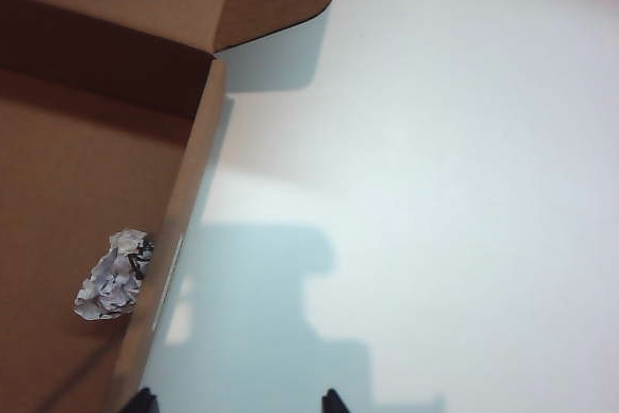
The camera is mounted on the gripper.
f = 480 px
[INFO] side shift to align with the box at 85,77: 0.100 m left.
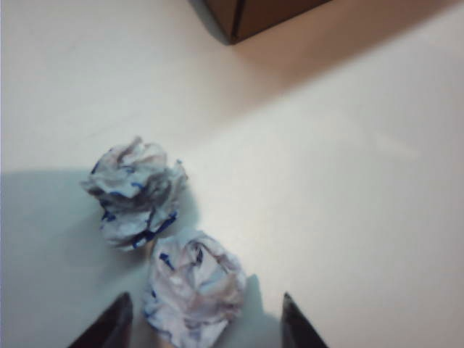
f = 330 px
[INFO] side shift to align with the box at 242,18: 0.010 m right.
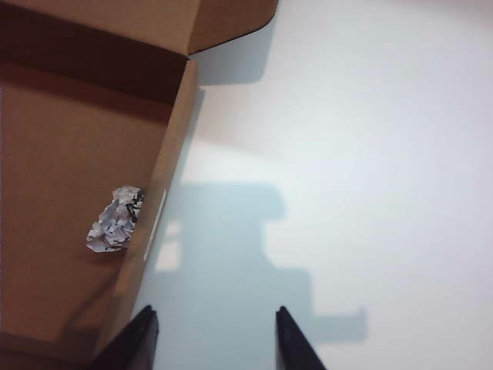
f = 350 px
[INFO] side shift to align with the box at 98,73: 0.102 m left.
